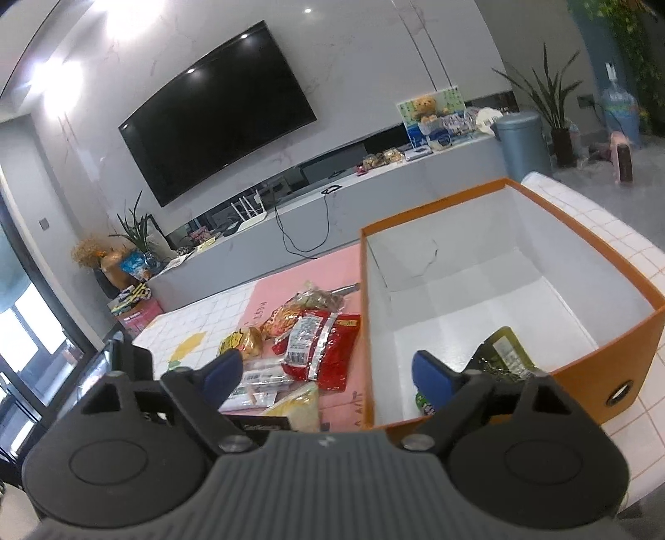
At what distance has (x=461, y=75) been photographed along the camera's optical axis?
4.689ft

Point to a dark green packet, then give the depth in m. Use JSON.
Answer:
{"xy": [505, 353], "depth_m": 0.254}

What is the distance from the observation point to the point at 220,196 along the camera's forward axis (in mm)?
2016

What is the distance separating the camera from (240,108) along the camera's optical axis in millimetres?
1593

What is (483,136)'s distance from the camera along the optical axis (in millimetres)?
1388

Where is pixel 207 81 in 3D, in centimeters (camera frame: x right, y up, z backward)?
(-74.4, 121.9, -150.4)

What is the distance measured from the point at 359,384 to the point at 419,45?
1866 millimetres

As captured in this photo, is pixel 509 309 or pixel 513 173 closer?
pixel 509 309

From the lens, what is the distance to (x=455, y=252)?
0.422 meters

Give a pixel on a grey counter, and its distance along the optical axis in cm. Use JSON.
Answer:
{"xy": [333, 233], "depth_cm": 176.4}

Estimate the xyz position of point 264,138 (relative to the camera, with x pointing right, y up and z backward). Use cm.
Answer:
(-39.1, 84.9, -169.4)

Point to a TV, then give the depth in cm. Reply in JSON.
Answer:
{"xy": [216, 112], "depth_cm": 161.6}

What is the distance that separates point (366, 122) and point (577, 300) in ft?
5.590

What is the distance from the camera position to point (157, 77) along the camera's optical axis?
5.126ft

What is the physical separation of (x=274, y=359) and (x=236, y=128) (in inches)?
66.28

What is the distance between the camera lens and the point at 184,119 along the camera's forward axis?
1643mm

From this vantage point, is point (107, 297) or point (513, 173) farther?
point (107, 297)

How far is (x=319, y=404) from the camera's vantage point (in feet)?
1.146

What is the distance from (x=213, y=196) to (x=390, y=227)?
1.912 meters

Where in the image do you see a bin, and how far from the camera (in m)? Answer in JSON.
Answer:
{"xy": [524, 141], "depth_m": 1.163}

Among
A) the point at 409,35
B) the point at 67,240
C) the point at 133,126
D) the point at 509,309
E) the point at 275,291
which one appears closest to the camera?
the point at 509,309
